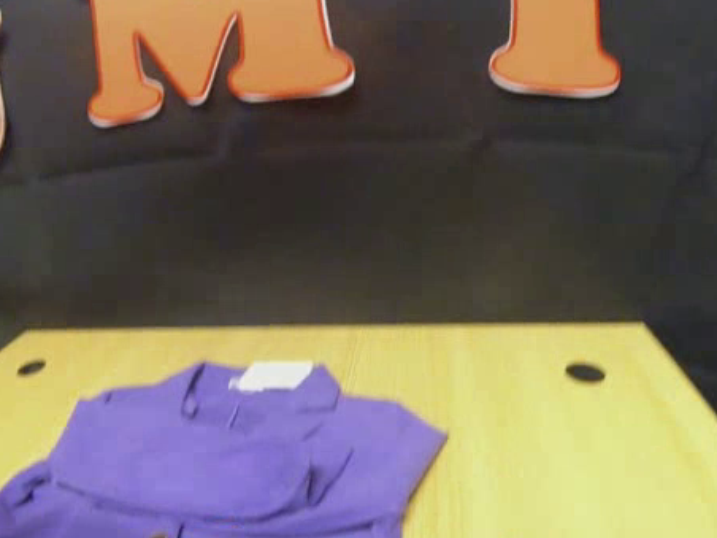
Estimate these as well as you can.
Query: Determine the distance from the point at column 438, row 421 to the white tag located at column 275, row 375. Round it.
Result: Roughly 22 cm.
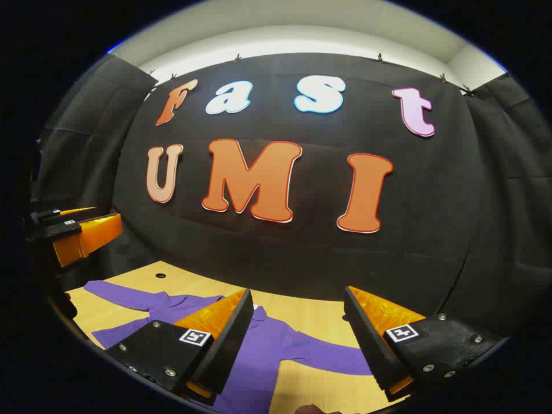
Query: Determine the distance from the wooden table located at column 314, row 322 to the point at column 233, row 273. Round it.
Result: Roughly 41 cm.
